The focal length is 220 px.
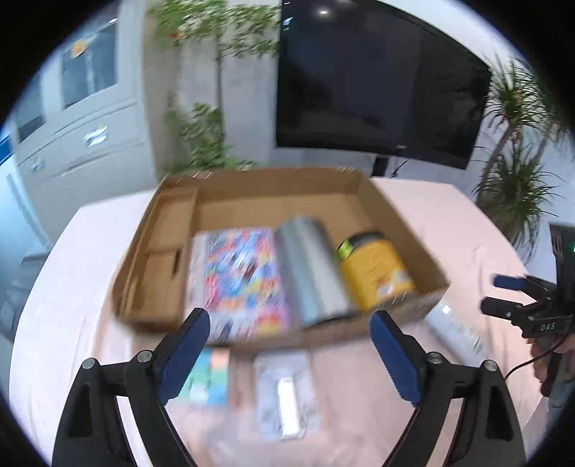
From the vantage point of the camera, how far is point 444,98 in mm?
623

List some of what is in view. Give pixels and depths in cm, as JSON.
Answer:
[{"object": "yellow canister", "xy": [373, 273], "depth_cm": 25.9}, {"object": "open cardboard box", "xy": [251, 189], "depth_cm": 46.5}, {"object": "pink tabletop", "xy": [449, 215], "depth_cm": 52.9}, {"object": "colourful flat pack", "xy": [240, 276], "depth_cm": 28.0}, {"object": "grey cylinder", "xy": [309, 273], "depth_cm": 25.3}]

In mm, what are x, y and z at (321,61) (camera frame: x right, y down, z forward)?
(114, -621, 549)

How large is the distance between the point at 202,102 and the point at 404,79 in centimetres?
85.0

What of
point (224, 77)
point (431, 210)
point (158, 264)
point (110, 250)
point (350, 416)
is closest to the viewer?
point (350, 416)

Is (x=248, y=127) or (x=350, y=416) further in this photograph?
(x=248, y=127)

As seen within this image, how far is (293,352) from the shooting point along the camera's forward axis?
0.273 metres

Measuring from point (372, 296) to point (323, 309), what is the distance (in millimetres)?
69

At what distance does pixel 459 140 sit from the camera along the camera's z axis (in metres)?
0.765

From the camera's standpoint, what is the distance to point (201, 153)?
89.1cm

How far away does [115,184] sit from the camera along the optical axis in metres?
0.599

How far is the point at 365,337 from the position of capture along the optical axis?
28.8cm

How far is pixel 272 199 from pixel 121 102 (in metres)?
0.565

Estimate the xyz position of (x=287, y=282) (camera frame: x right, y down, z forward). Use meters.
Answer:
(0.001, 0.045, 0.267)

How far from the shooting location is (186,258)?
285mm

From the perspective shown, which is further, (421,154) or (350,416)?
(421,154)

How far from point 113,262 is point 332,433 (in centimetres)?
49.2

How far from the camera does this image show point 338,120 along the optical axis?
0.715m
